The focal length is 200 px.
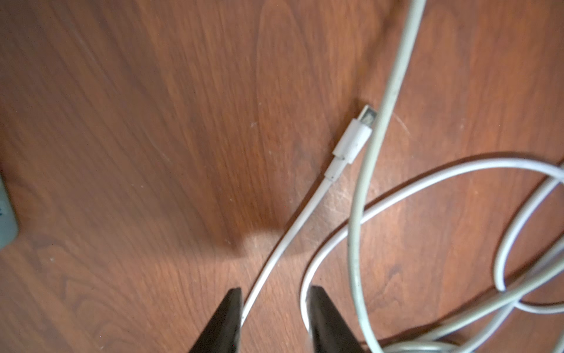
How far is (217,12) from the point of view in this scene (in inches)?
2.87

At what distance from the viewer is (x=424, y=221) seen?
109mm

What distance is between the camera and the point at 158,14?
0.072 metres

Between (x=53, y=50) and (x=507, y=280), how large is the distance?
26.2cm

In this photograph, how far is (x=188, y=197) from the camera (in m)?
0.098

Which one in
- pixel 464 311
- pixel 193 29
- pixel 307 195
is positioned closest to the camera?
pixel 193 29

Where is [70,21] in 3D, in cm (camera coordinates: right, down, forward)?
(-7.5, -5.4, 7.2)

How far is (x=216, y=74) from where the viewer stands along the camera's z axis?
80 mm

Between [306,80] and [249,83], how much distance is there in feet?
0.078

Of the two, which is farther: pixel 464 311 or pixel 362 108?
pixel 464 311

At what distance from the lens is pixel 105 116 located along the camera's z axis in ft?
0.273

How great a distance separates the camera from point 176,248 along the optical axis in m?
0.108

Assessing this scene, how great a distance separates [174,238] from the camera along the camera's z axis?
10.6 centimetres

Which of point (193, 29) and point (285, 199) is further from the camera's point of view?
point (285, 199)

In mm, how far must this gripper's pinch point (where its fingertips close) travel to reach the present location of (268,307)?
42

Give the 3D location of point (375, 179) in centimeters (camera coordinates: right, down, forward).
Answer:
(4.9, 0.0, 9.9)

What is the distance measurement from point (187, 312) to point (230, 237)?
6.2cm

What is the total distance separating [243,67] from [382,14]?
0.056 meters

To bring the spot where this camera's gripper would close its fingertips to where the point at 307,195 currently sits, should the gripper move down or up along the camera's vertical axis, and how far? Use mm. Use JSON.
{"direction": "up", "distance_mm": 44}

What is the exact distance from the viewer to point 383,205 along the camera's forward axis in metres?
0.102

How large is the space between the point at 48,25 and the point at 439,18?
146 millimetres

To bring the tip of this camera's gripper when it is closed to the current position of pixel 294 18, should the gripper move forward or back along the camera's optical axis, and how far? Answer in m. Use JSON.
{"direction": "back", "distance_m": 0.021}

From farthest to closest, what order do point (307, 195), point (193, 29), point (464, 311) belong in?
point (464, 311) > point (307, 195) > point (193, 29)

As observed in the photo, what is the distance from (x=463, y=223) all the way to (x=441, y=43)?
89 mm

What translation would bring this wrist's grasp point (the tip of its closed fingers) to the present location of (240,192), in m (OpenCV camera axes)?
(-0.019, -0.045, 0.003)

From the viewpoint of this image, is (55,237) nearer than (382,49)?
No

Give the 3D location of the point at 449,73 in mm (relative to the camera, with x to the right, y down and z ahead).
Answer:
(73, -42, 83)
